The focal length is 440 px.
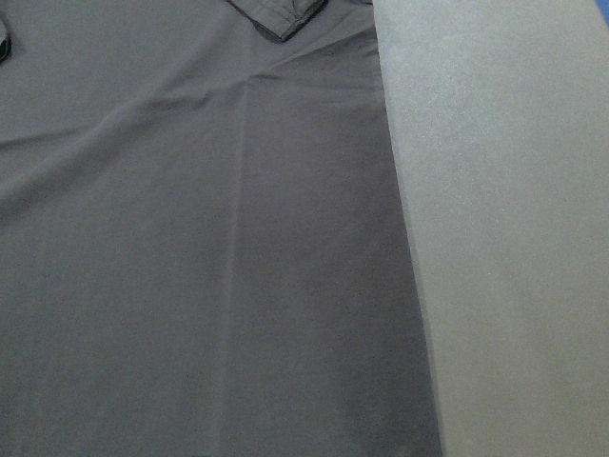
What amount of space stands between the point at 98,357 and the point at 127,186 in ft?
0.445

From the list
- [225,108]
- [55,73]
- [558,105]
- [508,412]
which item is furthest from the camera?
[55,73]

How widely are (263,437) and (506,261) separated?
0.188 meters

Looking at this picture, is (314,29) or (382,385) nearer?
(382,385)

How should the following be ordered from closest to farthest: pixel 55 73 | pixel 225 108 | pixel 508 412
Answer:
pixel 508 412, pixel 225 108, pixel 55 73

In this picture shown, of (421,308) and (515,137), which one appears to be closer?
(421,308)

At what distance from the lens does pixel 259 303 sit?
304mm

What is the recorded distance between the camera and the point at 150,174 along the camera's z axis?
0.360 meters

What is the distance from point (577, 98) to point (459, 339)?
18.2 cm

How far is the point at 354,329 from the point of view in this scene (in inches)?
11.16

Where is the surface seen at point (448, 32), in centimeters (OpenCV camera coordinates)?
(10.9, -14.9, 33.6)

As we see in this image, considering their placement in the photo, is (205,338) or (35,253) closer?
(205,338)

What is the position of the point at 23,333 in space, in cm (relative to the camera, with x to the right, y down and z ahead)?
(-22.0, 8.3, 34.1)

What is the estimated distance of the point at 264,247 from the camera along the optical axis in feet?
1.037

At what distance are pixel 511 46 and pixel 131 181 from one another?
0.311m

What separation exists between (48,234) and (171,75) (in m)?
0.171

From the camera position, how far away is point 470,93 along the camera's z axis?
31.6cm

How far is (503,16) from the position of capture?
1.079 ft

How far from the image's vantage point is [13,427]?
31.8cm

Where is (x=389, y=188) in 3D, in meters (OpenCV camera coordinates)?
(0.059, -0.027, 0.307)

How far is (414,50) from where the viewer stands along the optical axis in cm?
33.8

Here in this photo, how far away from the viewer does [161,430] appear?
0.959ft

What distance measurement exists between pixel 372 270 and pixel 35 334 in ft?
0.861
